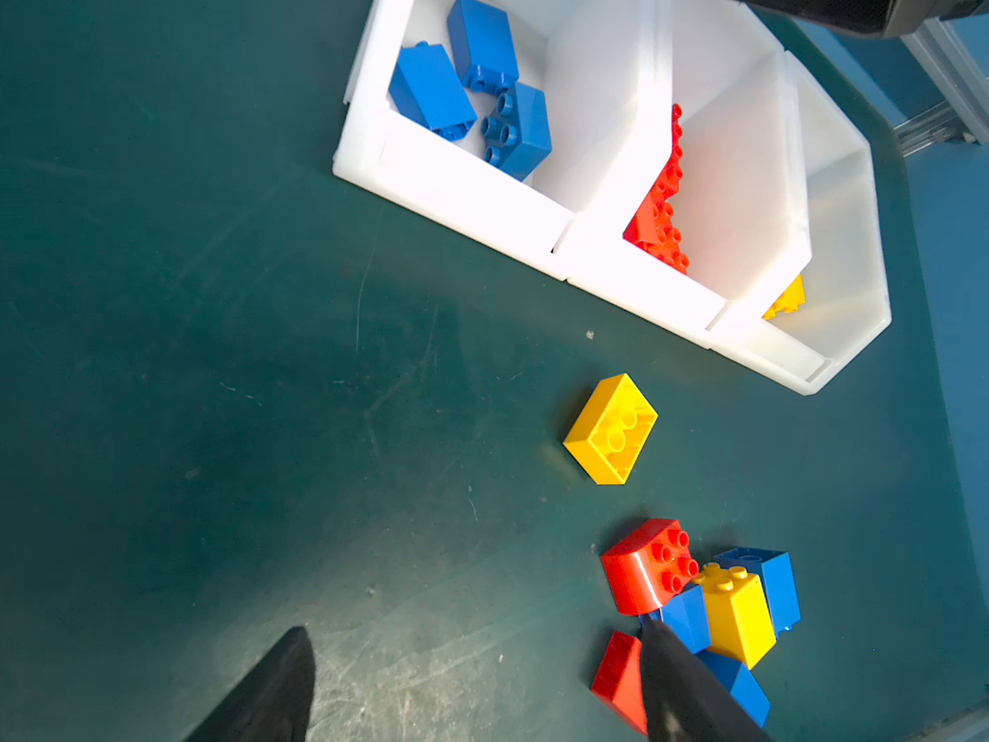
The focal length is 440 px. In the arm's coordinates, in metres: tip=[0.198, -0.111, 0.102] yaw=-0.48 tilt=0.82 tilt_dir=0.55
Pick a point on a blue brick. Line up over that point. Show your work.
Blue brick: at (480, 38)
Going straight down, the gripper lands at: (357, 559)
Error right in the image ≈ 0.044 m
Error up in the image ≈ 0.237 m
Image right, in the arm's axes = (cos(yaw), sin(yaw)) = (cos(-0.48), sin(-0.48)) = (0.887, -0.462)
Image up, in the arm's axes = (-sin(yaw), cos(yaw)) = (0.462, 0.887)
Move = error right × image right + error up × image up = 0.044 × (0.887, -0.462) + 0.237 × (0.462, 0.887) = (0.149, 0.190) m
Target = tip + move = (0.198, -0.111) + (0.149, 0.190) = (0.347, 0.079) m
Length of the move = √(0.149² + 0.190²) = 0.241 m
Already lined up (within 0.02 m)? 0.241 ≥ 0.02, so no
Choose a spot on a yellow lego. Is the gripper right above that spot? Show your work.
Yellow lego: at (615, 422)
Going straight down, the gripper lands at: (357, 559)
Error right in the image ≈ 0.126 m
Error up in the image ≈ 0.055 m
Image right, in the arm's axes = (cos(yaw), sin(yaw)) = (cos(-0.48), sin(-0.48)) = (0.887, -0.462)
Image up, in the arm's axes = (-sin(yaw), cos(yaw)) = (0.462, 0.887)
Move = error right × image right + error up × image up = 0.126 × (0.887, -0.462) + 0.055 × (0.462, 0.887) = (0.137, -0.009) m
Target = tip + move = (0.198, -0.111) + (0.137, -0.009) = (0.335, -0.120) m
Length of the move = √(0.137² + (-0.009)²) = 0.137 m
Lined up (within 0.02 m)? 0.137 ≥ 0.02, so no
